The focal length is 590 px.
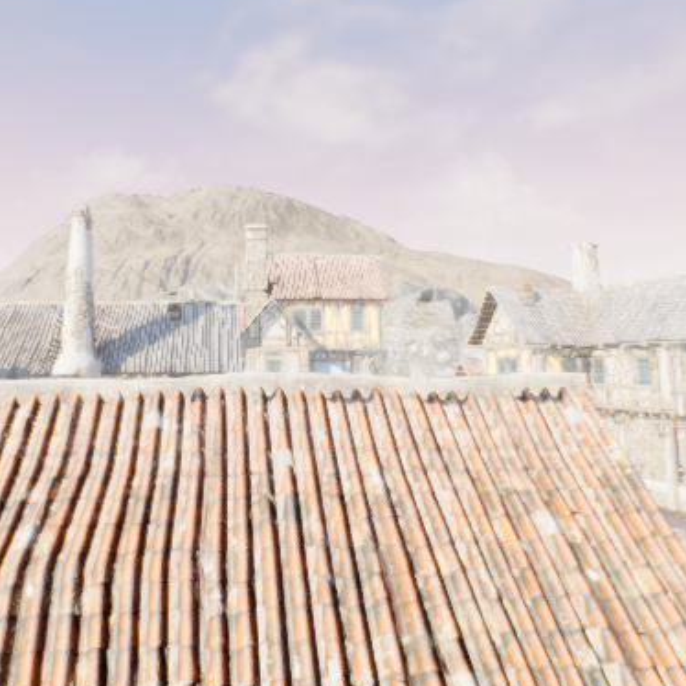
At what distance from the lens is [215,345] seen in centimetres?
2333

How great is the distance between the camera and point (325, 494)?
489 centimetres

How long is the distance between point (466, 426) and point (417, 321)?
70.0m

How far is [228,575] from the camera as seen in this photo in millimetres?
4267

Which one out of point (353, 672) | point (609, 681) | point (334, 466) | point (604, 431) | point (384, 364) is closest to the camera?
point (353, 672)

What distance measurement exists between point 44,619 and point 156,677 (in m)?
0.86

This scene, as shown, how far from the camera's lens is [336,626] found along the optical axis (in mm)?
4094

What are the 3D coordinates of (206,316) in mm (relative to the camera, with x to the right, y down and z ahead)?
(-6008, -1147, 24757)

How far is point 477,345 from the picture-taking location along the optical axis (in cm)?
3358

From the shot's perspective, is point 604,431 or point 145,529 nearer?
point 145,529

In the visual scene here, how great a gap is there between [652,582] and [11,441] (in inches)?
201

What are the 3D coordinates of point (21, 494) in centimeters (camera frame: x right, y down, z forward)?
(-251, 118, 434)

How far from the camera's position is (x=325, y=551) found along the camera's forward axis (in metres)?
4.47

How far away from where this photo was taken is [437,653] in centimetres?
414

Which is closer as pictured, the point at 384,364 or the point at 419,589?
the point at 419,589

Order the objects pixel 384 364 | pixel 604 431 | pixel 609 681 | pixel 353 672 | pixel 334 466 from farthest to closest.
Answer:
pixel 384 364 → pixel 604 431 → pixel 334 466 → pixel 609 681 → pixel 353 672

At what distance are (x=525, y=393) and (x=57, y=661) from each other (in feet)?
14.9

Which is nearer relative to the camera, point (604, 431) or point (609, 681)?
point (609, 681)

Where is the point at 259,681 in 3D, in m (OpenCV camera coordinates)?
(-0.55, 2.12, 3.82)

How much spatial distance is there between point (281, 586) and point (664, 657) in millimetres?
2575

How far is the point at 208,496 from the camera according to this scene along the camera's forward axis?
15.4ft

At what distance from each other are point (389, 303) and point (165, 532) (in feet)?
248

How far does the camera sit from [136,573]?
410 cm
